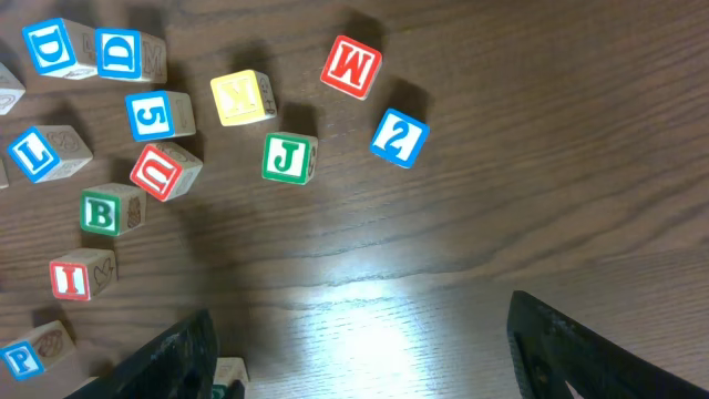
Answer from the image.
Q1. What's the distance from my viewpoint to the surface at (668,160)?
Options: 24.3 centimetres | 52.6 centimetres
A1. 24.3 centimetres

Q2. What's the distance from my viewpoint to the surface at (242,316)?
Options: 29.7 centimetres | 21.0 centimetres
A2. 29.7 centimetres

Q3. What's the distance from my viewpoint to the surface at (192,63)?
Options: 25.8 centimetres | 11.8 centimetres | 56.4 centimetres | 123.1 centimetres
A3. 25.8 centimetres

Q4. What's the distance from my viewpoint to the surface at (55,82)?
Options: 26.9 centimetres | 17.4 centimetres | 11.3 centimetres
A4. 26.9 centimetres

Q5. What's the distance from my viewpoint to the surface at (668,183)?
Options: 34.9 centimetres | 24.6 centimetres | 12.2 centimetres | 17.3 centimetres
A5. 24.6 centimetres

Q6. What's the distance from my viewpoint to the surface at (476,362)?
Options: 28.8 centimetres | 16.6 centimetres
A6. 28.8 centimetres

